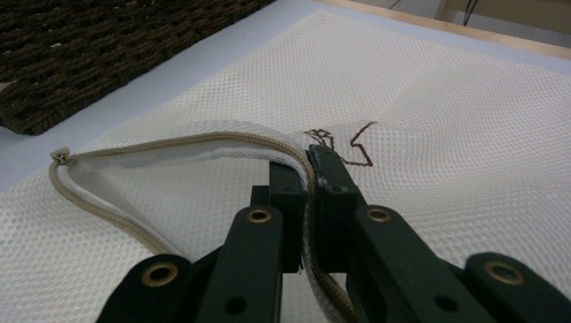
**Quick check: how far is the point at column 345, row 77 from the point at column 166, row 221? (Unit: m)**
approx 0.185 m

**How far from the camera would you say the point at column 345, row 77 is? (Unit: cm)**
25.5 cm.

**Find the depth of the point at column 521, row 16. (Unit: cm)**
About 114.7 cm.

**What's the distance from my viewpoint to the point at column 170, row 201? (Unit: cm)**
Approximately 16.8 cm.

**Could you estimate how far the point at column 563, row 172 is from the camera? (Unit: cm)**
It's roughly 17.5 cm from the lens.

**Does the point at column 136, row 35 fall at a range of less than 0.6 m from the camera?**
yes

